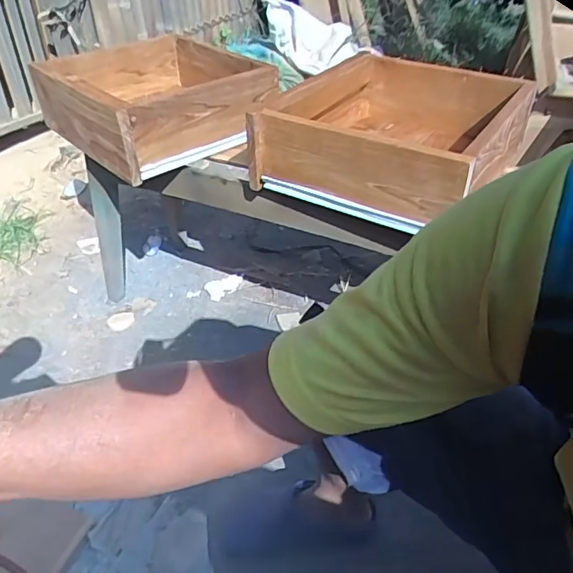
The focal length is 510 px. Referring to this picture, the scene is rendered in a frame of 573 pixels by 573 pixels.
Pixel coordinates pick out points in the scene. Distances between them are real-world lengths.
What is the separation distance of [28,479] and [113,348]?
0.96 metres

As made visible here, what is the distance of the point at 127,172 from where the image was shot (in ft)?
3.09

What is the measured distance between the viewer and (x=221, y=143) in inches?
39.66

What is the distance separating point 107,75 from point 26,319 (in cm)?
63.1

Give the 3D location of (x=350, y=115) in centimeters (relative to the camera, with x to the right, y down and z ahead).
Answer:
(13.1, -34.7, 104.1)

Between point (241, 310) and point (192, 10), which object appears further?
point (192, 10)

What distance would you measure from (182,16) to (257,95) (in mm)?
1524

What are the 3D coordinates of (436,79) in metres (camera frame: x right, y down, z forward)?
(0.284, -0.394, 0.976)

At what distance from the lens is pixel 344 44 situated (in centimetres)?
206.5

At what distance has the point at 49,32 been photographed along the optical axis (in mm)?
1827

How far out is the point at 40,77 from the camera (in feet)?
3.43

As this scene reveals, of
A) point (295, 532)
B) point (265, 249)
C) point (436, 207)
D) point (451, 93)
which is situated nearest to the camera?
point (436, 207)

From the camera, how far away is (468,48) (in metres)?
2.37

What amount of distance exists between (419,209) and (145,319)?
2.592 feet

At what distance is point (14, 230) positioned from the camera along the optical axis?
1523mm

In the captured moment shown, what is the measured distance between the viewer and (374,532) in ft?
2.69

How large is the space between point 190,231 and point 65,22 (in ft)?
3.01

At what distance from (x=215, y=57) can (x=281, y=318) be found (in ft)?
1.99

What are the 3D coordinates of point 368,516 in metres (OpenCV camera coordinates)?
(0.132, 0.369, 0.826)

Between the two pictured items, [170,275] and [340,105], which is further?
[170,275]

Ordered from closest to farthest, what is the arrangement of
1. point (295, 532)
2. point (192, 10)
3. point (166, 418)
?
point (166, 418) → point (295, 532) → point (192, 10)

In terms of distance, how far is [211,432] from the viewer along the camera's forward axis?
1.206ft

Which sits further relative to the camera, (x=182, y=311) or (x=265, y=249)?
(x=265, y=249)
